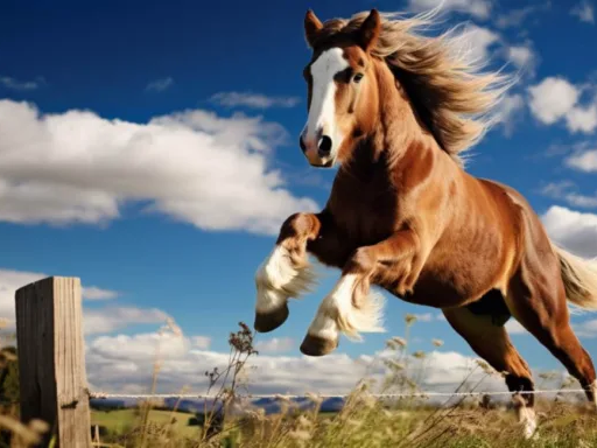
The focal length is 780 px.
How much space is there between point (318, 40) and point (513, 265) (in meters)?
2.52

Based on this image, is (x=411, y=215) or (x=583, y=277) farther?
(x=583, y=277)

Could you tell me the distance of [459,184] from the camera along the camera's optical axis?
5754mm

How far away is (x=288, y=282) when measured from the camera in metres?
4.58

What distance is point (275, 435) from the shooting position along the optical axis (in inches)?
154

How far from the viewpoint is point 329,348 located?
13.6 feet

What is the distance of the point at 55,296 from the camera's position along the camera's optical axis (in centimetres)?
335

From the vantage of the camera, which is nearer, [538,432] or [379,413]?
[379,413]

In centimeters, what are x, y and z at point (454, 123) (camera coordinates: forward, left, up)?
(603, -121, 78)

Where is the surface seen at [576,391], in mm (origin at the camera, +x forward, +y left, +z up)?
(5493, -1981, -1191)

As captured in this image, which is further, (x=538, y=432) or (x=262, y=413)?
(x=538, y=432)

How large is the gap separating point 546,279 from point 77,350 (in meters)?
4.33

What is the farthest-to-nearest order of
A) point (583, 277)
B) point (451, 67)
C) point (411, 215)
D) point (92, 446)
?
1. point (583, 277)
2. point (451, 67)
3. point (411, 215)
4. point (92, 446)

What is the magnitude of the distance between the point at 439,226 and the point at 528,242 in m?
1.49

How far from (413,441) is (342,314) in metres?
0.78

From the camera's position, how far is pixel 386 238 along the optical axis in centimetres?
495

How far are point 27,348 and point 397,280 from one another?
226 centimetres

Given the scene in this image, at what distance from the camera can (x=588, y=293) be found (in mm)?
7375

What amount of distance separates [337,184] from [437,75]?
1302 mm

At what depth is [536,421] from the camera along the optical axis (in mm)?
5907

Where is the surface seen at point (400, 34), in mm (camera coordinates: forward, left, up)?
(5645, -740, 1374)

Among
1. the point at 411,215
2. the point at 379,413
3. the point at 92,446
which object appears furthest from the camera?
the point at 411,215

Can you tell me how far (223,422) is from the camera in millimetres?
3716
